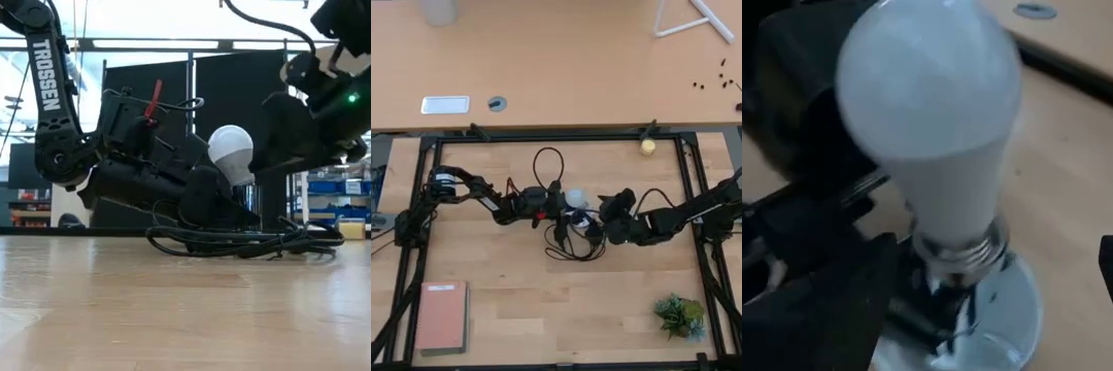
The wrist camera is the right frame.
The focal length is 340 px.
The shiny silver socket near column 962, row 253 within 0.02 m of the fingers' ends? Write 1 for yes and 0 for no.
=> 0
